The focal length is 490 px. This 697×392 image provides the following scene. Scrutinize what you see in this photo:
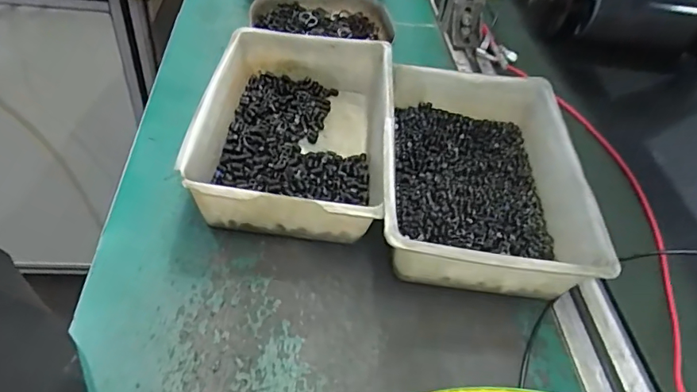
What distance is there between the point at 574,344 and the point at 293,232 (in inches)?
7.66

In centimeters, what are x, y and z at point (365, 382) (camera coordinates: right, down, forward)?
(1.0, 10.7, 28.0)

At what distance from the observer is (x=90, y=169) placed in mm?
764

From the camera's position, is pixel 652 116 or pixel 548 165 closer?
pixel 548 165

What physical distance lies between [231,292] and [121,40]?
1.618 ft

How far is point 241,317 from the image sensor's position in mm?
302

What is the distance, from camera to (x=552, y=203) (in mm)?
357

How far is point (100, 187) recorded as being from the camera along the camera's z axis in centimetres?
77.7

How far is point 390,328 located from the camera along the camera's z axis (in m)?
0.30

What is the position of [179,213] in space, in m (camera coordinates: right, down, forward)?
(-0.122, 0.013, 0.353)

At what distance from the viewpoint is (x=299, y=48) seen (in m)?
0.44

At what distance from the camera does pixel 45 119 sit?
0.72m

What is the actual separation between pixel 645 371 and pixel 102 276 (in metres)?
0.34

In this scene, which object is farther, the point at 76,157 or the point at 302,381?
the point at 76,157

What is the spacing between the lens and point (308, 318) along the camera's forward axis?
0.30 meters

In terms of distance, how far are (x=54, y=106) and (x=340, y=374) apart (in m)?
0.64

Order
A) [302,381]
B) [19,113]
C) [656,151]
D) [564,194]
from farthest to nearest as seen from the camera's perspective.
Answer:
1. [19,113]
2. [656,151]
3. [564,194]
4. [302,381]

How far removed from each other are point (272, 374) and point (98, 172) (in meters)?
0.62

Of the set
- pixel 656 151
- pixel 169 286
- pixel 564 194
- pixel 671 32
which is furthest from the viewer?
pixel 671 32

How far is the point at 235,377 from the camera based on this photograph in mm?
275

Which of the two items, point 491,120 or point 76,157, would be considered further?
point 76,157

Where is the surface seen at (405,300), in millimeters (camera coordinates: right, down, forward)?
(37, 68, 318)
